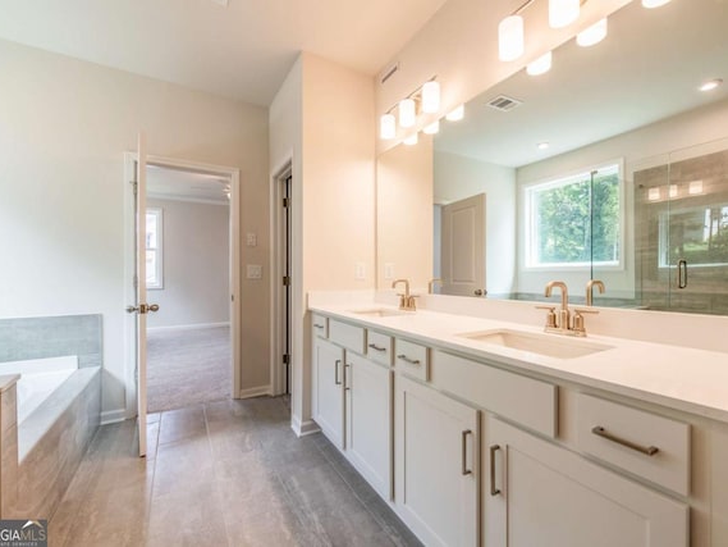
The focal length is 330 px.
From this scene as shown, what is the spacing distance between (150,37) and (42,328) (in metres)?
2.11

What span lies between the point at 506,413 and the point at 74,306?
2950 millimetres

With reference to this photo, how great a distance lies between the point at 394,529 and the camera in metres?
1.39

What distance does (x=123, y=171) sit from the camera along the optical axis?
2580 mm

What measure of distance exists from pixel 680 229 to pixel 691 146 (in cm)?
26

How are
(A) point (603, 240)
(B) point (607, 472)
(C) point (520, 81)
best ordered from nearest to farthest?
1. (B) point (607, 472)
2. (A) point (603, 240)
3. (C) point (520, 81)

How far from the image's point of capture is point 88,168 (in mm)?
2497

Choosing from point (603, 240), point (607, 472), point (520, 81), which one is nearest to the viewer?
point (607, 472)

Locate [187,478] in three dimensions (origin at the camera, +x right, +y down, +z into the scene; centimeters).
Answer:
(-94, 109, 179)

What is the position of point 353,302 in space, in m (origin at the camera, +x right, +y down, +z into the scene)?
(-0.07, 0.21, 2.40)

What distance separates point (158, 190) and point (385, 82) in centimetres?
485

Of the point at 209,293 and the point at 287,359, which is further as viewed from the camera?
the point at 209,293

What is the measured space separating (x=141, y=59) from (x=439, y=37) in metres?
2.12

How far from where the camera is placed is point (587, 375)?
2.41 feet

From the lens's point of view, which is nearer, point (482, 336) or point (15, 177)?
point (482, 336)

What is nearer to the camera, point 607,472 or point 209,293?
point 607,472

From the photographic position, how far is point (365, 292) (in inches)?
97.0

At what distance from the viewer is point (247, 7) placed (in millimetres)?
1923

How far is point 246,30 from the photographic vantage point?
211cm

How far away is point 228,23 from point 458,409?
250cm

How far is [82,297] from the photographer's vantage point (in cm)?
249

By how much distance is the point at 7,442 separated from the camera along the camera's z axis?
114 centimetres

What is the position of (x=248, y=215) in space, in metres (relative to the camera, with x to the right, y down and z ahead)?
(-1.03, -0.52, 3.00)
